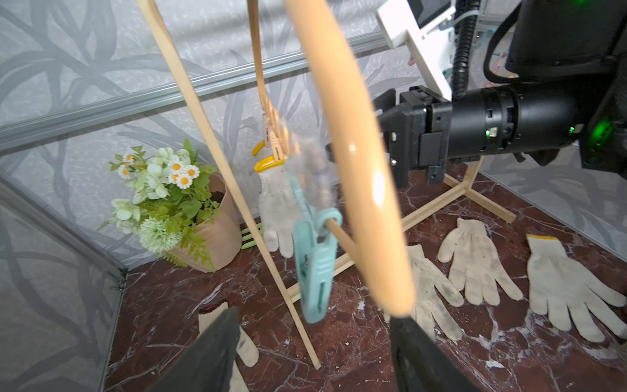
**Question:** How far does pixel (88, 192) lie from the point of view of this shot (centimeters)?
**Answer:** The depth is 51.2 centimeters.

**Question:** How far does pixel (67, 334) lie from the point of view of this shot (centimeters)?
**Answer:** The depth is 47.3 centimeters.

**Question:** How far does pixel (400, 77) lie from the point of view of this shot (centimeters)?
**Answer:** The depth is 68.9 centimeters.

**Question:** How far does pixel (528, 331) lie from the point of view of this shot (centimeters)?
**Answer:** The depth is 41.8 centimeters.

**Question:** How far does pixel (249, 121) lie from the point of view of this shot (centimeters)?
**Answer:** The depth is 57.8 centimeters.

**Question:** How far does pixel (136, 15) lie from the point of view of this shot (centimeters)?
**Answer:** The depth is 39.1 centimeters.

